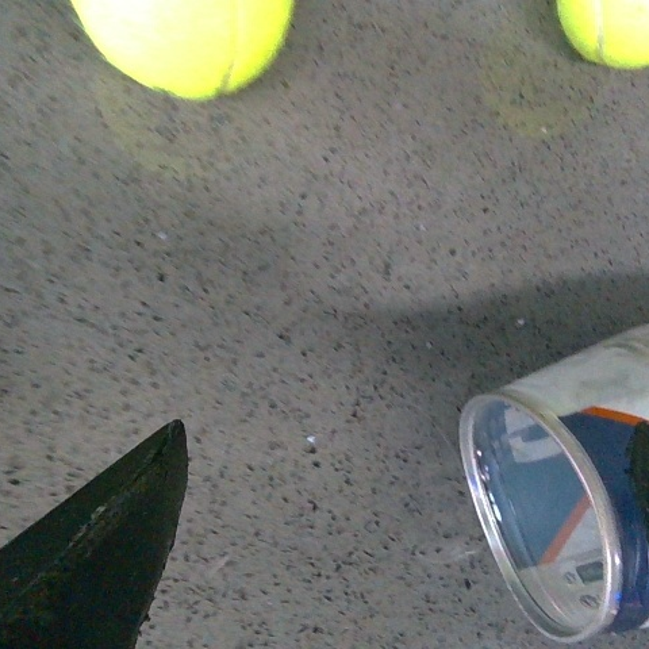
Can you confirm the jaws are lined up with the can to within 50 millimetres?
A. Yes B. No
B
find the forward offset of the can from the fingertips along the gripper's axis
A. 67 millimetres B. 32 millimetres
A
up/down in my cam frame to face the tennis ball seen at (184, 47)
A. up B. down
A
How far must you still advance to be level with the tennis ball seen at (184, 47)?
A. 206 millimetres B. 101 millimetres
B
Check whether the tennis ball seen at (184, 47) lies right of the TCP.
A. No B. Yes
A
